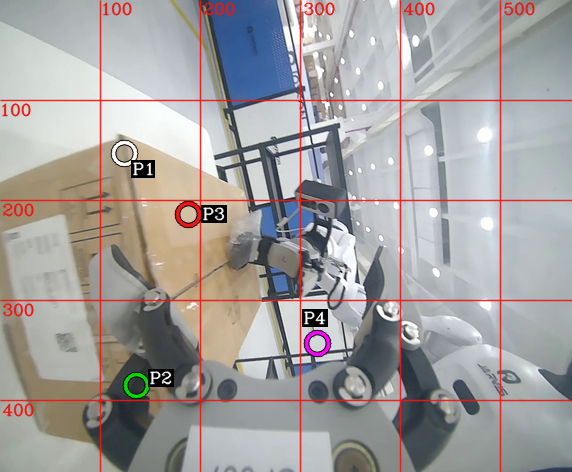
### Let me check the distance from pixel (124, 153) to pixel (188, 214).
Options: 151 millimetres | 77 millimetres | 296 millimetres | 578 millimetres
77 millimetres

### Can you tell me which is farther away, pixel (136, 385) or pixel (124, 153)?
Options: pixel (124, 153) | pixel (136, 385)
pixel (124, 153)

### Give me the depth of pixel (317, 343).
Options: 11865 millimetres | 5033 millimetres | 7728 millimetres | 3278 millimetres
3278 millimetres

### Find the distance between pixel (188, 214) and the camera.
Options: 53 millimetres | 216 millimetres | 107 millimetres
216 millimetres

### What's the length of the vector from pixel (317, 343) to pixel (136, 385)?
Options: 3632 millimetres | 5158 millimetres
3632 millimetres

